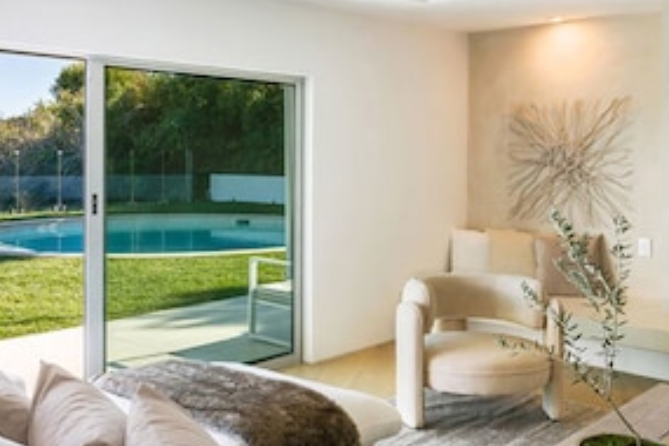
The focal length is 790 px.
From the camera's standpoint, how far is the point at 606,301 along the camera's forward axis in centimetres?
242

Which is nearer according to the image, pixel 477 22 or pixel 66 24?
pixel 66 24

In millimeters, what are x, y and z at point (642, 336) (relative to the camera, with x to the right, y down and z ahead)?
(1879, 701, 4835)

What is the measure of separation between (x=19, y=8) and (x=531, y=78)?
381 centimetres

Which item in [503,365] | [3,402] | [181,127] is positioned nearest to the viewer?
[3,402]

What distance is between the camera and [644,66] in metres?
5.58

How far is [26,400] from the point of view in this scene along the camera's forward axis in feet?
6.16

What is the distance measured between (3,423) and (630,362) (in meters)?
4.34

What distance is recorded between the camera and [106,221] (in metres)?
4.30

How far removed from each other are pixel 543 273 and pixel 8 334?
3.56 metres

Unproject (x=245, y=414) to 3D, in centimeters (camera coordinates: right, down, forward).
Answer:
(-29, 63, 255)

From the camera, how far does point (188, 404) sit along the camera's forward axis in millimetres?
2655

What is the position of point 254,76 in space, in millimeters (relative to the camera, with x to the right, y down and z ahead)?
(-504, -918, 5005)

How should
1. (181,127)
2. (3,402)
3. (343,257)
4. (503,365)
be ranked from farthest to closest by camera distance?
1. (343,257)
2. (181,127)
3. (503,365)
4. (3,402)

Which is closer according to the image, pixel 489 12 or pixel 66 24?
pixel 66 24

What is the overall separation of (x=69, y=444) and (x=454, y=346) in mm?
2797

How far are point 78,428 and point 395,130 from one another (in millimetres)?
4486

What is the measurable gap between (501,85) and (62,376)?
5013 mm

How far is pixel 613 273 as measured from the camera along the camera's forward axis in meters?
5.66

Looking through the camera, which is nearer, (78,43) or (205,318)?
(78,43)

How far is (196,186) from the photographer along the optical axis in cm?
478

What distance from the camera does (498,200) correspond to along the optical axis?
6.35m

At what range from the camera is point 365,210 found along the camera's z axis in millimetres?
5644
